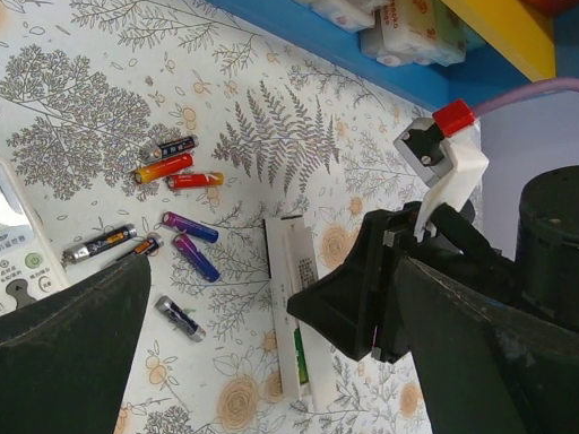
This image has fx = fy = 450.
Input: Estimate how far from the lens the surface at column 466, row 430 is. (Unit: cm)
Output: Looks like 9.8 cm.
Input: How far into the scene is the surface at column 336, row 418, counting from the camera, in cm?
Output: The surface at column 336, row 418 sits about 42.3 cm away.
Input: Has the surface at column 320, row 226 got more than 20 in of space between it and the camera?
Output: no
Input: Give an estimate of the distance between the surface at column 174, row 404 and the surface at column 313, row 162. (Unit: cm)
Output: Roughly 24.0 cm.
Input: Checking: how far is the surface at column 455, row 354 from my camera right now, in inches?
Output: 4.1 in.
